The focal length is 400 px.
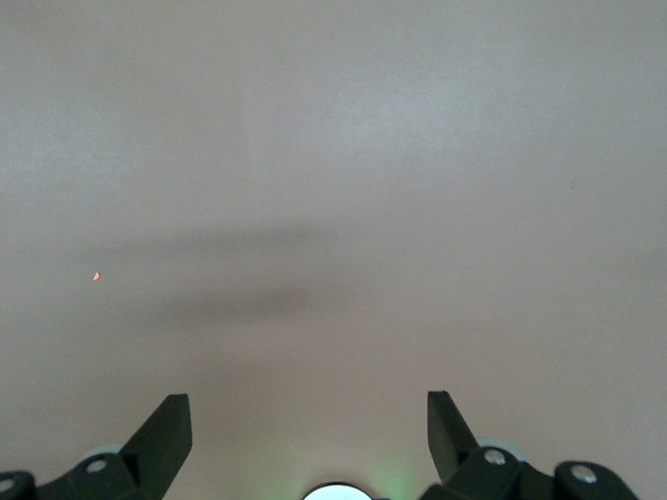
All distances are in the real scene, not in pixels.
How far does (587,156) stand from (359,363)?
18.33 inches

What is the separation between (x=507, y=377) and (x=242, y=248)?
478 mm

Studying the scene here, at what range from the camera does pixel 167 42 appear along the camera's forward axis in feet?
1.822

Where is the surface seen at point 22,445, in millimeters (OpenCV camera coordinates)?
(-551, 341, 703)

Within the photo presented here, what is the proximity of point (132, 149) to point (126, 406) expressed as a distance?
1.414ft

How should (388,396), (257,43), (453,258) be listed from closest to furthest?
(257,43)
(453,258)
(388,396)

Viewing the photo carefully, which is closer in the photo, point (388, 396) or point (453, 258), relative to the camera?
point (453, 258)

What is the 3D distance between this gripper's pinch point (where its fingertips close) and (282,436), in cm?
59.4

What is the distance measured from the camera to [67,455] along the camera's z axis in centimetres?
70.7

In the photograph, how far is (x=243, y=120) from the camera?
578 mm

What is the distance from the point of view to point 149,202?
1.988 ft

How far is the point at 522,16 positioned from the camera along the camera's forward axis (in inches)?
21.35

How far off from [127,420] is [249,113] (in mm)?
556

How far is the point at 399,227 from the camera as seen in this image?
2.001 ft

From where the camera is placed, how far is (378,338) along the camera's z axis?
64.9 centimetres

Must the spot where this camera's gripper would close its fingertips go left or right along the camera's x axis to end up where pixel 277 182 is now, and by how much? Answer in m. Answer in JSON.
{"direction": "left", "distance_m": 0.076}

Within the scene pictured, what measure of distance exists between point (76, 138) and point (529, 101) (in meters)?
0.657

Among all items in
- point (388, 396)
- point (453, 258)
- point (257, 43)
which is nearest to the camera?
point (257, 43)

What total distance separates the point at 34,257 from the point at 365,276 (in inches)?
20.42

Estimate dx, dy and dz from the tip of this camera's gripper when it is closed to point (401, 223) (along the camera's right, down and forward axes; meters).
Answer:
(0.109, -0.102, 0.444)

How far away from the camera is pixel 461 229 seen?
0.609 metres

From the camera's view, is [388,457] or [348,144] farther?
[388,457]

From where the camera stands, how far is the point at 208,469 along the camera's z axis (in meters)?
0.709

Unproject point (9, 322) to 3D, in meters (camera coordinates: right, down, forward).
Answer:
(-0.532, 0.116, 0.651)

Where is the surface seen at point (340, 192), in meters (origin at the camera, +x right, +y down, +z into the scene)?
(0.006, -0.088, 0.599)

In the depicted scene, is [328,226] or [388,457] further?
[388,457]

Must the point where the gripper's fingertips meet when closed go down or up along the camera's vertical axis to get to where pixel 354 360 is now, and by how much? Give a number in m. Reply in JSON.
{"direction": "down", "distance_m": 0.119}
